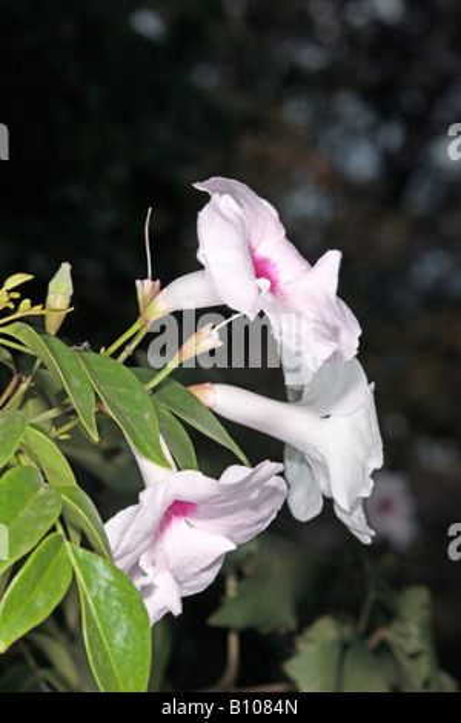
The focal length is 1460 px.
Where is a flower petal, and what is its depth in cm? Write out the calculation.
Pixel: (180, 566)
Edges: (146, 606), (209, 534)
Size in pixels = √((209 − 146)² + (606 − 534)²) = 96 px
Real size ≈ 2.6 cm
Depth = focal length × real size / size in pixels = 1460 × 2.6 / 96 = 39.5 cm
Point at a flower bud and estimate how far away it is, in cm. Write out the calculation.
Pixel: (59, 299)
Edges: (51, 333), (66, 263)
Size in pixels = √((66 − 51)² + (333 − 263)²) = 72 px
Real size ≈ 2.0 cm
Depth = focal length × real size / size in pixels = 1460 × 2.0 / 72 = 40.6 cm
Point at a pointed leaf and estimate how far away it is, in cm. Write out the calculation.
Pixel: (112, 623)
Edges: (91, 553), (132, 691)
Size in pixels = √((132 − 91)² + (691 − 553)²) = 144 px
Real size ≈ 3.3 cm
Depth = focal length × real size / size in pixels = 1460 × 3.3 / 144 = 33.5 cm
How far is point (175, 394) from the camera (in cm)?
39.4
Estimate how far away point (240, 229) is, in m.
0.39
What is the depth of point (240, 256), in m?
0.38
